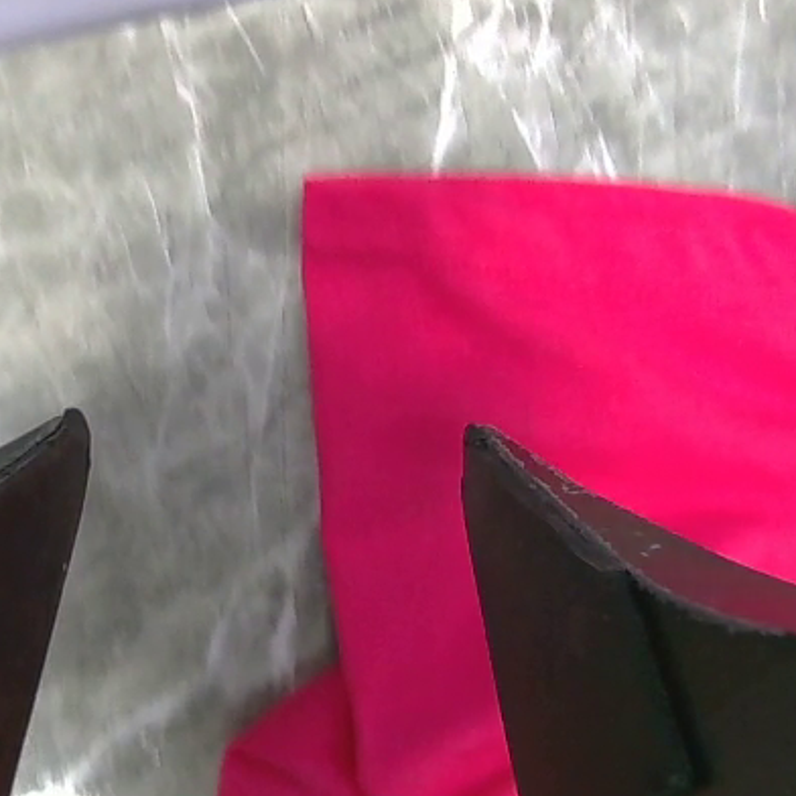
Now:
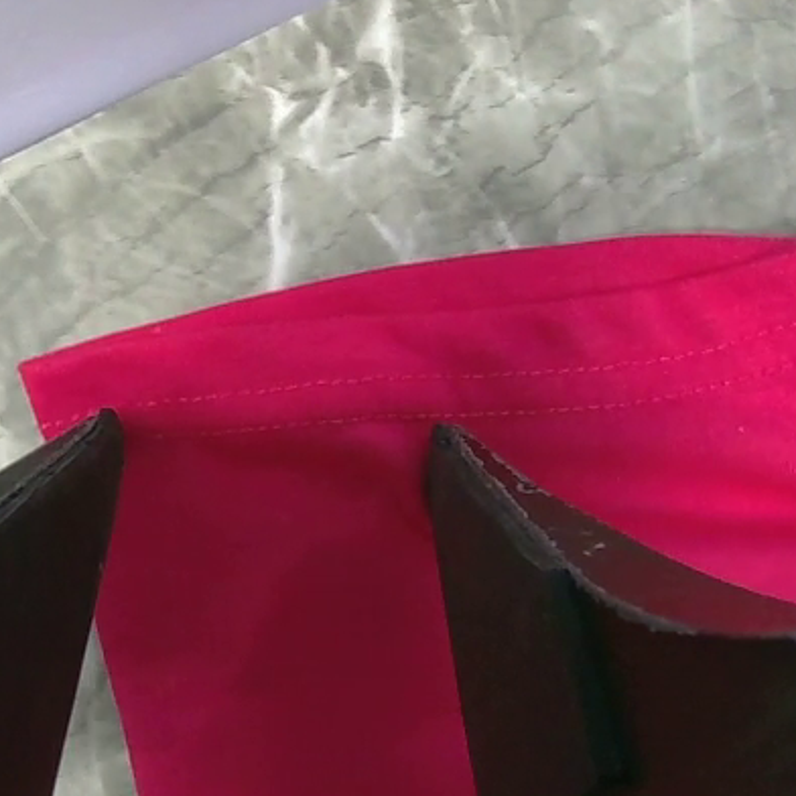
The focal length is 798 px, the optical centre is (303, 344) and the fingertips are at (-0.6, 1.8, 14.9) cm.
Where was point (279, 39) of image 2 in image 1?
out of view
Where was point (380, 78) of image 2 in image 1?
[535, 12]
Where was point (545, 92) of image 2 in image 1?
[644, 54]
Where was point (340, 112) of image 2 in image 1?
[503, 30]
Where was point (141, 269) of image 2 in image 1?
[340, 113]
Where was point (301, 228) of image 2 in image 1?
[464, 110]
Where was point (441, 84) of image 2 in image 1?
[576, 29]
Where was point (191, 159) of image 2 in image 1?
[389, 37]
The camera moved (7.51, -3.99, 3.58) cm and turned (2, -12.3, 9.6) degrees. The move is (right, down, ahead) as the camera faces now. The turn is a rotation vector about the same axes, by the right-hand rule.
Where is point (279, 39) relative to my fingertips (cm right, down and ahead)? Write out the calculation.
Same point in image 1: out of view, so can't triangulate
Depth by eye ≈ 16.4 cm
Right of the camera = (x - centre x) × depth / focal length = (279 - 303) × 16.4 / 798 = -0.5 cm
Down from the camera = (y - centre y) × depth / focal length = (39 - 344) × 16.4 / 798 = -6.3 cm
From the fingertips = (right, down, depth) - fingertips = (-0.5, -6.3, 16.4) - (-0.6, 1.8, 14.9) = (0.1, -8.1, 1.5) cm
Would the fingertips close on that exact spot? no
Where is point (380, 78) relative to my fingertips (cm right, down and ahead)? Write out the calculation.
Same point in image 1: (535, 12)
Lens distortion: small
With the camera's turn undone = (535, 12) rotated by (-2, 12.3, -9.6) degrees = (667, -33)
Parallax in x = 667 - 380 = 287 px
Pixels from centre = 667 - 303 = 364 px
Depth = (focal length × move right - pixels from centre × move ahead) / parallax = (798 × 7.51 - 364 × 3.58) / 287 = (5992.98 - 1303.12) / 287 = 4689.86 / 287 = 16.3 cm
Right of the camera = (x - centre x) × depth / focal length = (380 - 303) × 16.3 / 798 = 1.6 cm
Down from the camera = (y - centre y) × depth / focal length = (78 - 344) × 16.3 / 798 = -5.4 cm
From the fingertips = (right, down, depth) - fingertips = (1.6, -5.4, 16.3) - (-0.6, 1.8, 14.9) = (2.2, -7.2, 1.4) cm
Would the fingertips close on that exact spot? no
